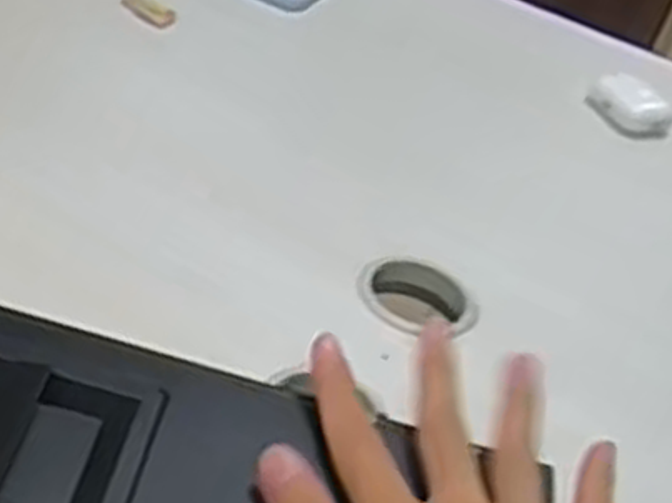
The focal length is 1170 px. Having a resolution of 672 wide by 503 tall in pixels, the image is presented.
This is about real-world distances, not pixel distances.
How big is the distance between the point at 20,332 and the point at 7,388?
29 mm

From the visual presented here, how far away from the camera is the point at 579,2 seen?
6.129 feet

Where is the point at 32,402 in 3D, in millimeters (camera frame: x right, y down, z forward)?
(-113, 57, 424)

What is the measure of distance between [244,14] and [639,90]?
30.5 cm

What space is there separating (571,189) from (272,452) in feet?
1.557

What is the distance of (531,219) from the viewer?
824 mm

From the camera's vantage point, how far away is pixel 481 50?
941 mm

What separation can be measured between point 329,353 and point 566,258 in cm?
38.6

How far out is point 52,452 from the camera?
0.411 metres

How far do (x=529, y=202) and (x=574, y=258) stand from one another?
50 mm

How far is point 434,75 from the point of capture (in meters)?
0.905

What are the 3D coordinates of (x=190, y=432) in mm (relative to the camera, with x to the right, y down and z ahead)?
(-54, 68, 431)

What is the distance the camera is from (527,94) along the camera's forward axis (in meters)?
0.908

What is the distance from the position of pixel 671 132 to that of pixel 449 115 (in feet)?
0.526

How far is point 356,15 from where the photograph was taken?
3.090 feet

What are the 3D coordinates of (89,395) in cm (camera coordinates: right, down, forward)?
(-9.3, 5.5, 43.2)

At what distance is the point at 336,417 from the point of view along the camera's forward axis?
0.441m

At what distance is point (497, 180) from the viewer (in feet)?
2.766
